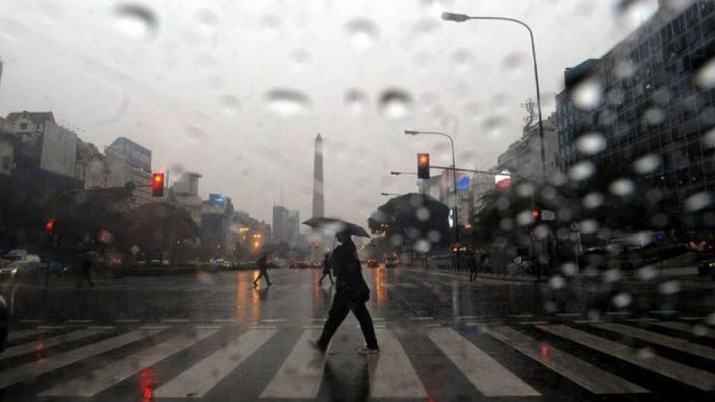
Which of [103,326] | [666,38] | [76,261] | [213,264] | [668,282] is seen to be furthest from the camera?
[213,264]

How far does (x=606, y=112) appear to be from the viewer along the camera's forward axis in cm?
6550

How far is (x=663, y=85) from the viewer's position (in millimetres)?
52688

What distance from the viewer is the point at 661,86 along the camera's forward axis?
174 ft

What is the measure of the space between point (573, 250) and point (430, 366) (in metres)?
42.8

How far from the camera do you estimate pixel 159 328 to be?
35.6ft

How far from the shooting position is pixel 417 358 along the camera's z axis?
751 centimetres

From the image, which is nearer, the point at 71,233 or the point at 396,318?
the point at 396,318

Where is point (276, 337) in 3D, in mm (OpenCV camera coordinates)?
(-1326, 2241, 9625)

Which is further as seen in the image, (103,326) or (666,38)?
(666,38)

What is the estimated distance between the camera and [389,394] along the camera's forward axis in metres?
5.59

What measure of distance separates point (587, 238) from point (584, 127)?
1367 cm

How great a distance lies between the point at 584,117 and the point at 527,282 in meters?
48.5

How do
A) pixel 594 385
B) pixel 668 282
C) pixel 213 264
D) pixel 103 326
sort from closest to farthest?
pixel 594 385 → pixel 103 326 → pixel 668 282 → pixel 213 264

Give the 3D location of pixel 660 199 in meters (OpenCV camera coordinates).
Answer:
(24.35, -0.14, 47.09)

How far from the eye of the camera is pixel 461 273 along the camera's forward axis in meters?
47.7

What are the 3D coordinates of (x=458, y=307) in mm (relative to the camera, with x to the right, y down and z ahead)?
(2599, 2729, 15078)

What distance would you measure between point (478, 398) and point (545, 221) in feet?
91.4

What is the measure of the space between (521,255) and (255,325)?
53.4 meters

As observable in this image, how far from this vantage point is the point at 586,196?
43812 mm

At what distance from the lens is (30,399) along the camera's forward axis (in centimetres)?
547

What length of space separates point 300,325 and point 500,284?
1781 centimetres

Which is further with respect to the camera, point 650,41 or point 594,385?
point 650,41
